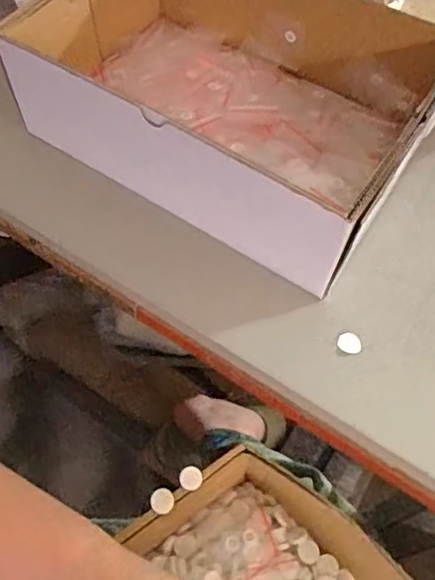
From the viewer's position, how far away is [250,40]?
500 mm

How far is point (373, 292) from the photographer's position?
1.361ft

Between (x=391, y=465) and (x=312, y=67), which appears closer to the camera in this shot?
(x=391, y=465)

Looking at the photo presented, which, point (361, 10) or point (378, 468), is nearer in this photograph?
point (378, 468)

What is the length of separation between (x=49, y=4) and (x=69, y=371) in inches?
30.97

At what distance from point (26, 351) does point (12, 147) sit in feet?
1.710

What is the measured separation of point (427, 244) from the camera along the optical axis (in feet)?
1.439

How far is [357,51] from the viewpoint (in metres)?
0.449

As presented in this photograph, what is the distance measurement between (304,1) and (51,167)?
355 mm

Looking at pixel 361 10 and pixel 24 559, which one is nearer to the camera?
pixel 24 559

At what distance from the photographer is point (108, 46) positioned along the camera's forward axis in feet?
1.591

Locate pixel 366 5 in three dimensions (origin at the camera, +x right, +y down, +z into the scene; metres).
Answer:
(0.112, -0.214, 0.415)

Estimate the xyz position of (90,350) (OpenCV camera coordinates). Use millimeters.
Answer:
(-236, 108, 1071)

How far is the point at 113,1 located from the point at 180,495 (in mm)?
397

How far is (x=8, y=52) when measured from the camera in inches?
15.24

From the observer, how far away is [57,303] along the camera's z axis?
3.380ft

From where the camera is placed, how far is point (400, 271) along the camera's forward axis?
0.424m

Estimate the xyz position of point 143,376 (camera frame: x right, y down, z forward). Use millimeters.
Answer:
(-137, 156, 1080)

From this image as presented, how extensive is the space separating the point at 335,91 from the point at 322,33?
0.054 meters

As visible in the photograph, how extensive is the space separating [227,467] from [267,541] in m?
0.070

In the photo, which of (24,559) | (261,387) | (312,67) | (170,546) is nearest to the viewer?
(24,559)

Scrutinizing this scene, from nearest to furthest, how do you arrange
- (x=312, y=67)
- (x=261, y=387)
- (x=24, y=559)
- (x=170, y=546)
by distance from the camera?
(x=24, y=559), (x=261, y=387), (x=170, y=546), (x=312, y=67)

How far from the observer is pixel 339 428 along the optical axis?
15.03 inches
